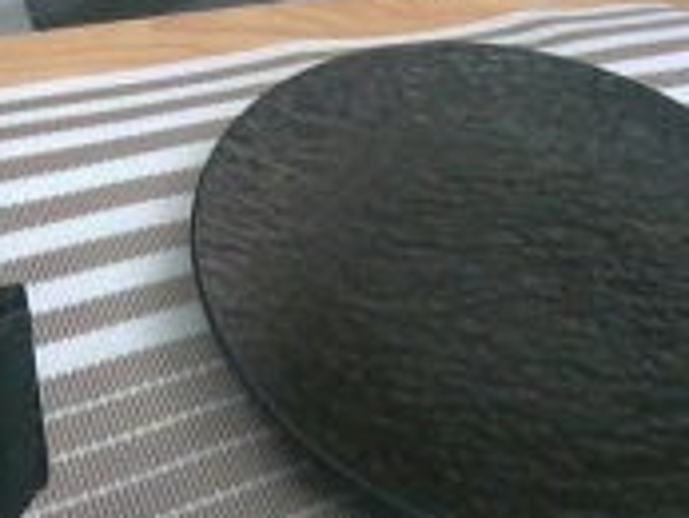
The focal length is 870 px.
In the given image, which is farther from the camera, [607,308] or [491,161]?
[491,161]

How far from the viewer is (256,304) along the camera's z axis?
9.23 inches

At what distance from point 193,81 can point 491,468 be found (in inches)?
7.98

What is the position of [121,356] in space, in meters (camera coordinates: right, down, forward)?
(-0.061, 0.027, 0.241)

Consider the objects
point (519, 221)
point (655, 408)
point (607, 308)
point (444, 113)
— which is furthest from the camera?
point (444, 113)

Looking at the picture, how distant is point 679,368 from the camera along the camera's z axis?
251 millimetres

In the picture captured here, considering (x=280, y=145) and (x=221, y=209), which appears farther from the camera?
(x=280, y=145)

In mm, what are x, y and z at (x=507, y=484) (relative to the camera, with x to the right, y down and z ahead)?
(41, 56, 211)

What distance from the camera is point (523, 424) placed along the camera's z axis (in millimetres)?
230

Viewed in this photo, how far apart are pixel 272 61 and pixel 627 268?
0.564ft

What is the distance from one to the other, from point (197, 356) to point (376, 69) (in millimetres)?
131

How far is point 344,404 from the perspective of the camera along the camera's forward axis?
0.717 ft

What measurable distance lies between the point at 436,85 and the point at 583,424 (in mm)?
142

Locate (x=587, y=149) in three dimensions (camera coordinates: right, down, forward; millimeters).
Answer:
(89, -40, 313)

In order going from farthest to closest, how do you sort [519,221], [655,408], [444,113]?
[444,113] → [519,221] → [655,408]

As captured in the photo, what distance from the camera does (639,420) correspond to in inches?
9.27

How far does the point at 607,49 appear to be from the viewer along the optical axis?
38.8 cm

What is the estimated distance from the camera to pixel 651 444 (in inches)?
9.01

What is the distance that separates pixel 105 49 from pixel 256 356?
205 mm

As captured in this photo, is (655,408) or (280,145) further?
(280,145)

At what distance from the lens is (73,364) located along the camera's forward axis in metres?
0.238

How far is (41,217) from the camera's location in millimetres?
274

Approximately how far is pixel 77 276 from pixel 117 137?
0.067 meters
